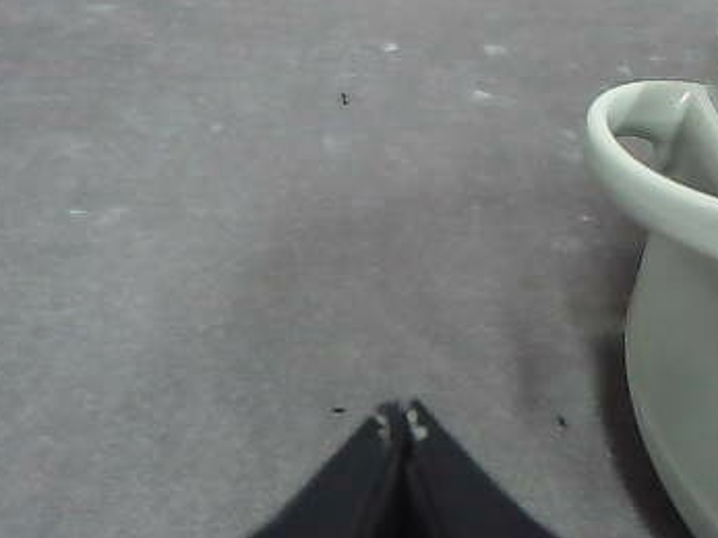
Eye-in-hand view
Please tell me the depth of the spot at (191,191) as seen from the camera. 43 centimetres
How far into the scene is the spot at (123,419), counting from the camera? 31 centimetres
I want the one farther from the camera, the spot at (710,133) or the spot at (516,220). the spot at (516,220)
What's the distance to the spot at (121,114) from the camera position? 49 centimetres
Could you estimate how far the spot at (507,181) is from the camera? 45 centimetres
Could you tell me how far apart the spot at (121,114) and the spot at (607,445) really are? 31 centimetres
